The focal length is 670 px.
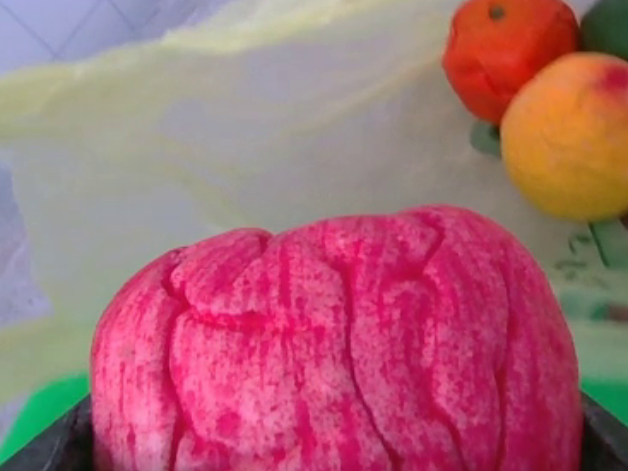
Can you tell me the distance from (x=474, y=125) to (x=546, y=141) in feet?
0.371

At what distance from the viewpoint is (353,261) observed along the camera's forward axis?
73mm

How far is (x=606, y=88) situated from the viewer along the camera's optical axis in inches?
10.30

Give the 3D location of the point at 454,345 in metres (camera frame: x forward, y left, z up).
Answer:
(0.068, -0.014, -0.011)

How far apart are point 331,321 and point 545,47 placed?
0.275 meters

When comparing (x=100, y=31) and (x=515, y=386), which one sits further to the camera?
(x=100, y=31)

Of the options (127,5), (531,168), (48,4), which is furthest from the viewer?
(127,5)

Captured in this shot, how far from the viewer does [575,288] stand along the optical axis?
0.988 feet

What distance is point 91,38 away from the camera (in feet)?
2.325

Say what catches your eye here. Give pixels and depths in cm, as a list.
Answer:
- red fruit (332,387): 6.7 cm

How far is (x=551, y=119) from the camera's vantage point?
0.883 ft

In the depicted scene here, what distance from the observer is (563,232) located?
31.8cm

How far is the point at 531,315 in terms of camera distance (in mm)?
73

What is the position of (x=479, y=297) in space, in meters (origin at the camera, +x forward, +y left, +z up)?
(0.071, -0.017, -0.006)

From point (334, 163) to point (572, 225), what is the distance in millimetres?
152

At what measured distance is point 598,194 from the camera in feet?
0.901

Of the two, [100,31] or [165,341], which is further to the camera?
[100,31]
